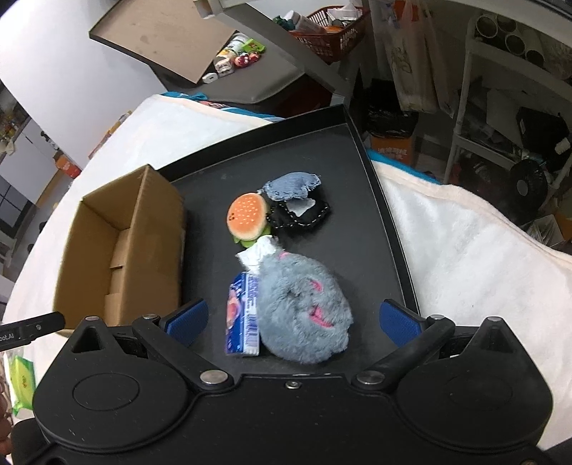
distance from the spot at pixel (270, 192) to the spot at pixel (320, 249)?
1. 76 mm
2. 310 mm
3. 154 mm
1. 76 mm
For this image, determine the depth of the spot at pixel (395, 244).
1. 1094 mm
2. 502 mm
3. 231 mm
3. 231 mm
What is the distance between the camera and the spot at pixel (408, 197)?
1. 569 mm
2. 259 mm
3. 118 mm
2. 259 mm
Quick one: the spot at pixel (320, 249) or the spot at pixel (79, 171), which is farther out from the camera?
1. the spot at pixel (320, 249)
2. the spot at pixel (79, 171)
2. the spot at pixel (79, 171)
